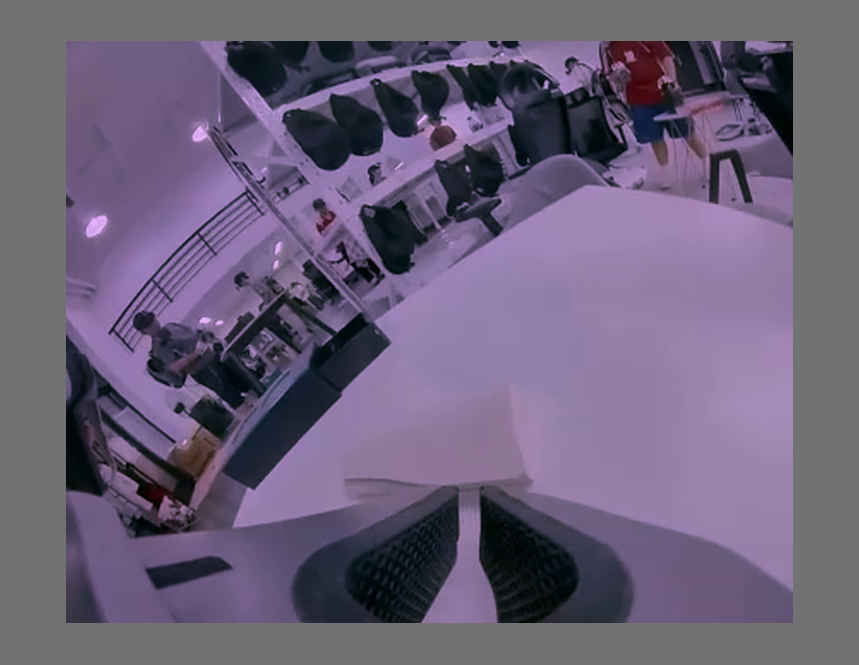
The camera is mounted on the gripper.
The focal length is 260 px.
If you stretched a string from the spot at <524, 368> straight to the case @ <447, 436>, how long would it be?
8.4 cm
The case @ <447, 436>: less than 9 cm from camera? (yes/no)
no
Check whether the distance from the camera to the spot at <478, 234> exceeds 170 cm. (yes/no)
no
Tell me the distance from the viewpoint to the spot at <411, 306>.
49.4 cm
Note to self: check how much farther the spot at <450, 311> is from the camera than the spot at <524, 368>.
17.2 cm
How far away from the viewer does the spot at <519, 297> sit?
28.3 cm
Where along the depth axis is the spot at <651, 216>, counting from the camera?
23.7 cm
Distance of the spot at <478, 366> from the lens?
23.7 cm
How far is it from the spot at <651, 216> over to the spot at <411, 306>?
40.2 cm
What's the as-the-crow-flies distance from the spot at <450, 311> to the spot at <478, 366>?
14.8 cm
